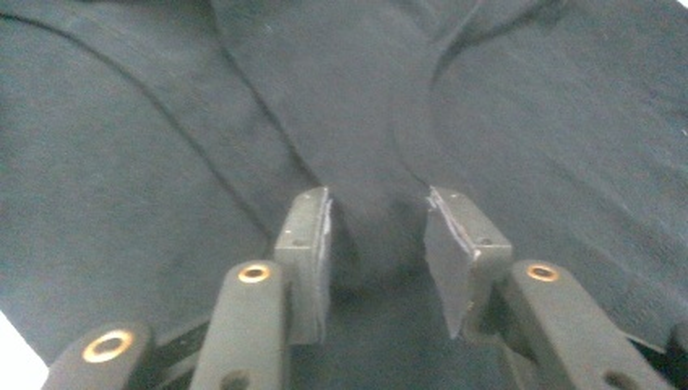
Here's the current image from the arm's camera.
Operator: What distance is the spot at <98, 153> from the camera at?
Options: 8 centimeters | 12 centimeters
Robot: 12 centimeters
Operator: Quick one: depth of the spot at <339, 33>?
Options: 9 centimeters | 18 centimeters | 38 centimeters
Robot: 18 centimeters
Operator: what depth is the spot at <583, 275> at
Options: 6 centimeters | 8 centimeters | 13 centimeters | 19 centimeters
Robot: 13 centimeters
Operator: Check whether the distance from the camera to the spot at <450, 251> is below 6.5 centimeters.
Options: No | Yes
Robot: No
Operator: Length of the straight line joining the spot at <450, 251> and the spot at <98, 153>?
Options: 20 centimeters | 11 centimeters
Robot: 11 centimeters
Operator: Can you measure the spot at <310, 70> to the spot at <90, 95>?
Options: 9 centimeters | 6 centimeters | 14 centimeters | 21 centimeters
Robot: 9 centimeters
Operator: How far is the spot at <542, 78> from me, looking through this camera?
Options: 30 centimeters | 20 centimeters
Robot: 20 centimeters
Operator: nearer the camera? the spot at <90, 95> or the spot at <310, 70>
Options: the spot at <90, 95> | the spot at <310, 70>
Robot: the spot at <90, 95>
